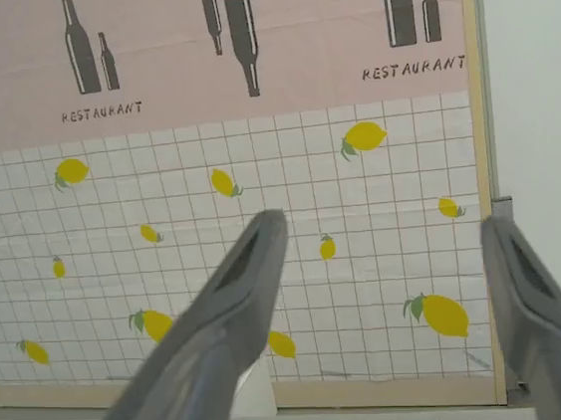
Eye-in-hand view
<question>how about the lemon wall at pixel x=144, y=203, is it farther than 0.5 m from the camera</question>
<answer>Yes</answer>
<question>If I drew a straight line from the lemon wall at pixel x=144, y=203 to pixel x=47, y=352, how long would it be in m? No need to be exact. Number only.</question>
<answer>0.47</answer>
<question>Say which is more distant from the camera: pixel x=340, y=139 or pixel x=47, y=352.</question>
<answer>pixel x=47, y=352</answer>
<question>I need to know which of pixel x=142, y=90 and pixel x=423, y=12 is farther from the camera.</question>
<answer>pixel x=142, y=90</answer>
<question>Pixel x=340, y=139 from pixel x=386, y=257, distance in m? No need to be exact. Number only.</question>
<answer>0.23</answer>
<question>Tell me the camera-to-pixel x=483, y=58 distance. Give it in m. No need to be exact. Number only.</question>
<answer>0.78</answer>
